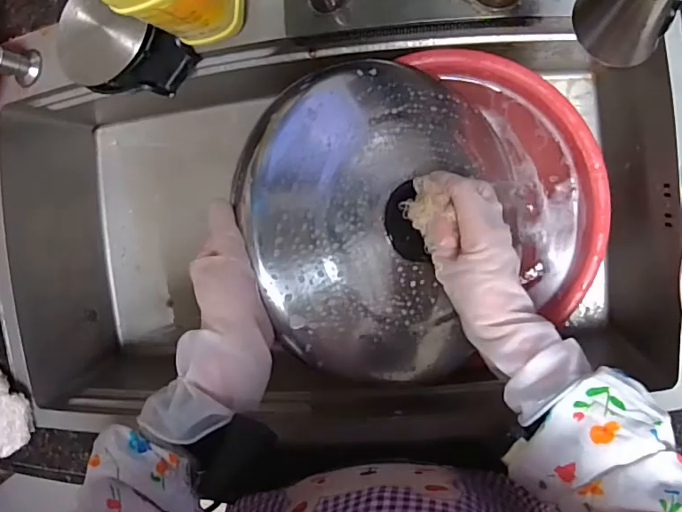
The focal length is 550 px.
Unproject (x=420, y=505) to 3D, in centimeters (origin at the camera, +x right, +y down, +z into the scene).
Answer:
(5.3, 17.5, 35.1)

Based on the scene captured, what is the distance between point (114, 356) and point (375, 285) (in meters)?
0.46

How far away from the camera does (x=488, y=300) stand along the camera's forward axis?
408 millimetres

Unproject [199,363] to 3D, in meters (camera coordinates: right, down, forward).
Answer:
(-0.107, 0.080, 0.393)

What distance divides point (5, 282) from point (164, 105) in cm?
30.8

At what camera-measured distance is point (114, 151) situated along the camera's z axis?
2.328 feet

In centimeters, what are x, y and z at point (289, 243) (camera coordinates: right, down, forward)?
(-4.1, -1.0, 43.6)

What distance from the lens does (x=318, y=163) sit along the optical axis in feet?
1.46

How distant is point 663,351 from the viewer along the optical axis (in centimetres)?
47.1

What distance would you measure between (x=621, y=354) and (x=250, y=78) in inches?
21.79

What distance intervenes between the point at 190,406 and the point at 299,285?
0.436ft

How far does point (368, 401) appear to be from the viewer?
50.7 cm

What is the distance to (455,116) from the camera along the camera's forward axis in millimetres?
514

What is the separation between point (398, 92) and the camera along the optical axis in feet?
1.60

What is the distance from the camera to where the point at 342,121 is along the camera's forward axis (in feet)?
1.49

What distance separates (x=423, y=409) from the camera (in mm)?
495
